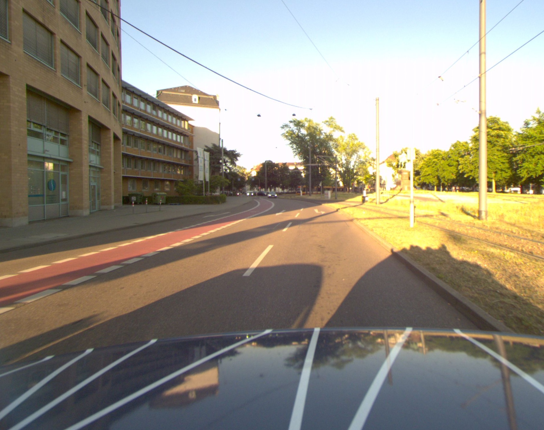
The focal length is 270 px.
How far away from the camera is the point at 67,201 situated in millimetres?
19662

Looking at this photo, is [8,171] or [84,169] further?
[84,169]

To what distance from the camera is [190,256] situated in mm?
8108

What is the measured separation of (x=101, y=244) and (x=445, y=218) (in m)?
15.8

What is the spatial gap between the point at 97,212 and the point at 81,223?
8.97 metres

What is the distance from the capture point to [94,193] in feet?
81.7

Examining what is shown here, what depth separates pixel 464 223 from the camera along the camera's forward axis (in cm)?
1155

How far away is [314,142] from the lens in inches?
2541

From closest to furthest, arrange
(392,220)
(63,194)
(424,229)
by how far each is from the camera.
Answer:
(424,229) < (392,220) < (63,194)

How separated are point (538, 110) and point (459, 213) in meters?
43.8

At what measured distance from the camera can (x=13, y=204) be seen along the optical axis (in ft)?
47.4

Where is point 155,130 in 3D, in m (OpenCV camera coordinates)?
(-19.32, -14.76, 50.01)

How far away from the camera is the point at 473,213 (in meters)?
15.6

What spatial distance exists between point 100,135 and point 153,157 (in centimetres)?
2048

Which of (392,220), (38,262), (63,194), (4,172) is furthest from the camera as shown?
(63,194)

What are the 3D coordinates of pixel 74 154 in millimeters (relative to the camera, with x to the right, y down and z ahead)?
(-12210, -3967, 19528)

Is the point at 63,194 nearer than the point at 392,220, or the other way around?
the point at 392,220

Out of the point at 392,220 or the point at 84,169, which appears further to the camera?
the point at 84,169

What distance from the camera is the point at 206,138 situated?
6243 centimetres

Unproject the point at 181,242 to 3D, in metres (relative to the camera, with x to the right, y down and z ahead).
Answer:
(-3.06, 0.93, 10.54)

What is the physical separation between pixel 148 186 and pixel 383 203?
1435 inches

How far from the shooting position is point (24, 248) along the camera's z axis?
34.4 ft

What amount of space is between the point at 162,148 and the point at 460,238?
49.4 m
